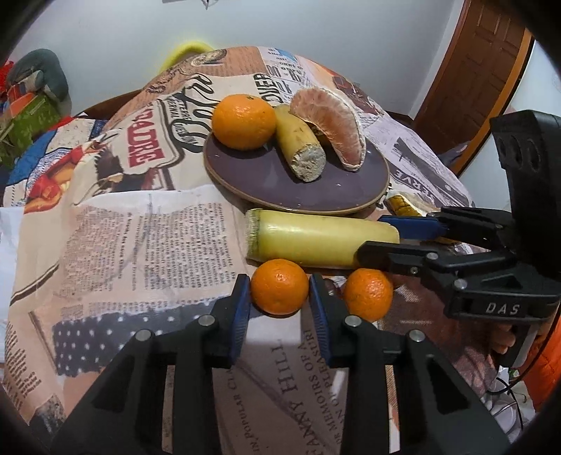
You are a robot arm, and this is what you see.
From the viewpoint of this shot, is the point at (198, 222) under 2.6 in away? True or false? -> False.
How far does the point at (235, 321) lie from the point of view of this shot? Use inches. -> About 3.3 in.
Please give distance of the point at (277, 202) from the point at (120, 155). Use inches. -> About 7.1 in.
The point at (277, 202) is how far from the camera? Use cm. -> About 16.1 cm.
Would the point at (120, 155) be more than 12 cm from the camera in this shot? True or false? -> True.
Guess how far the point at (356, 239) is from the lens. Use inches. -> About 5.3 in.
